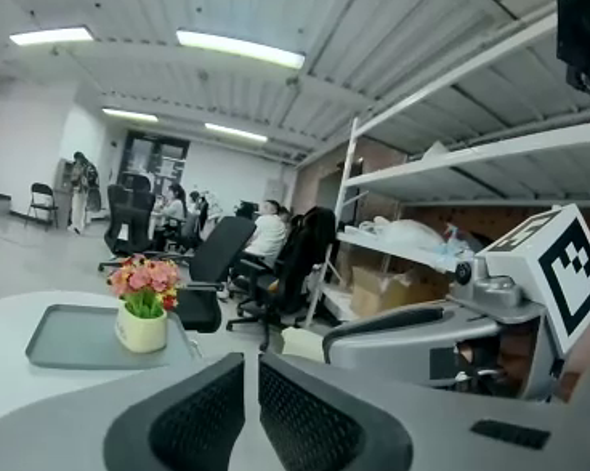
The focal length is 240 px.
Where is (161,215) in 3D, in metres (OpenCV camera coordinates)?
(-1.799, -0.279, 2.945)

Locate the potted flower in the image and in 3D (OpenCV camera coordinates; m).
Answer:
[143, 305], at (-0.307, 0.146, 0.424)

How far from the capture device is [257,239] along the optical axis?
110.85 inches

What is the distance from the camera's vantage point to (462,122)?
51.73 inches

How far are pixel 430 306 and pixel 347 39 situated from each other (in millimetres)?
2731

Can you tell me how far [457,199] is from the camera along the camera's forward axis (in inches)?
60.77

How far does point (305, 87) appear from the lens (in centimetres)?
280.7

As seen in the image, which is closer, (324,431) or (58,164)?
(324,431)

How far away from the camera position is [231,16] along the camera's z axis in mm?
1842

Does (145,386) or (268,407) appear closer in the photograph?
(145,386)

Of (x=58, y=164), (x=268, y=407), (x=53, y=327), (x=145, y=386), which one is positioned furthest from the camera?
(x=58, y=164)

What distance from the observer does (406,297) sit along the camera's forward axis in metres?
1.22

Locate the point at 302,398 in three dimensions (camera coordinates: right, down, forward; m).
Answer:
(0.004, 0.057, 0.076)

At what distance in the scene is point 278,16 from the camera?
1.83m

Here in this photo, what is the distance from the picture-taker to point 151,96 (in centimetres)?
381.3

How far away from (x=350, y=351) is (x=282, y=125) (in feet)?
16.51

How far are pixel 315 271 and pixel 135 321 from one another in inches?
64.16

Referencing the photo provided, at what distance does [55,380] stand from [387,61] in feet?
10.51
